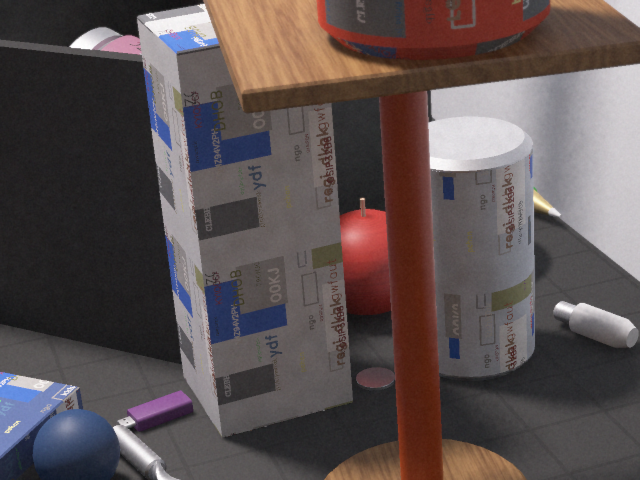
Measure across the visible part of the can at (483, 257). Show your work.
Physical size ≈ 13.3 cm
Edge pixels: (480, 117), (487, 379)
Size in pixels = sqrt((487 - 480)^2 + (379 - 117)^2) = 262 px
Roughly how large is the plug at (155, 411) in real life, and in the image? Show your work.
Physical size ≈ 3.6 cm
Edge pixels: (123, 424), (190, 399)
Size in pixels = sqrt((190 - 123)^2 + (424 - 399)^2) = 72 px
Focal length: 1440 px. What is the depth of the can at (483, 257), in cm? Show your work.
Depth = focal length * physical size / size in pixels = 1440 * 13.3 / 262 = 73.1 cm
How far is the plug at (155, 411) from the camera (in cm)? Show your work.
Depth = focal length * physical size / size in pixels = 1440 * 3.6 / 72 = 72.0 cm
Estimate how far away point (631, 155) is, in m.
1.417
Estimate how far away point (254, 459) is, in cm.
68.4
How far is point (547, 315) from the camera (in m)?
0.791
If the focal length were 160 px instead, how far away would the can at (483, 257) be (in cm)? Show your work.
Depth = focal length * physical size / size in pixels = 160 * 13.3 / 262 = 8.1 cm
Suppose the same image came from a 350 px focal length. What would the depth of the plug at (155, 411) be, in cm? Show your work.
Depth = focal length * physical size / size in pixels = 350 * 3.6 / 72 = 17.5 cm
